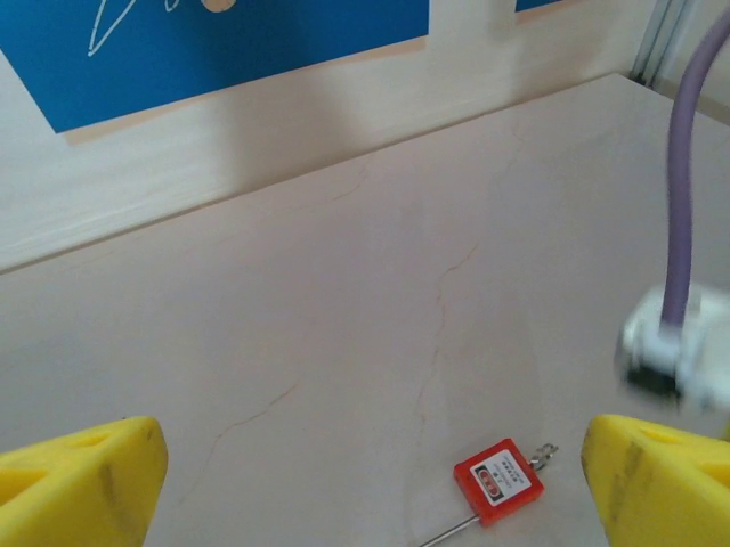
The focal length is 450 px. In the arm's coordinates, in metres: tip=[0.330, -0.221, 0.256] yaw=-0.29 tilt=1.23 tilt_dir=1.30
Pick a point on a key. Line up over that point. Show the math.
Key: at (499, 482)
Where the gripper would land: below the picture
Error right in the picture ≈ 0.071 m
Error up in the picture ≈ 0.066 m
Picture right, in the arm's axes = (cos(yaw), sin(yaw)) = (cos(-0.29), sin(-0.29)) = (0.958, -0.286)
Picture up, in the arm's axes = (-sin(yaw), cos(yaw)) = (0.286, 0.958)
Move = error right · picture right + error up · picture up = 0.071 · (0.958, -0.286) + 0.066 · (0.286, 0.958) = (0.087, 0.043) m
New position = tip + move = (0.330, -0.221) + (0.087, 0.043) = (0.417, -0.178) m
Distance to move = √(0.087² + 0.043²) = 0.097 m
Lined up before the move (within 0.02 m)? 0.097 ≥ 0.02, so no
